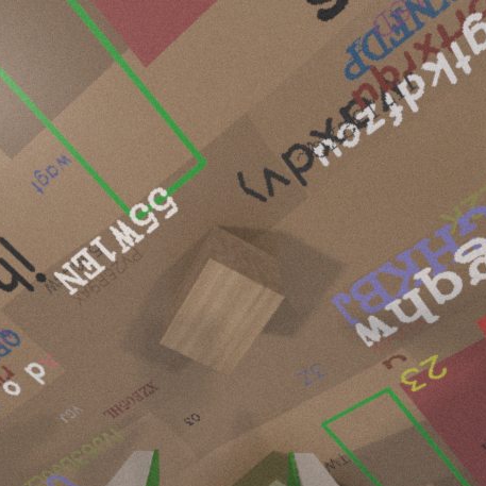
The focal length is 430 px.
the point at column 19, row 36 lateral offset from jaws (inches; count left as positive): +3
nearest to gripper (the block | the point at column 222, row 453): block
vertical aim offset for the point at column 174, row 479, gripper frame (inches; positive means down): +4
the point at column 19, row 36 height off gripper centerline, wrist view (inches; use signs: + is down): -6
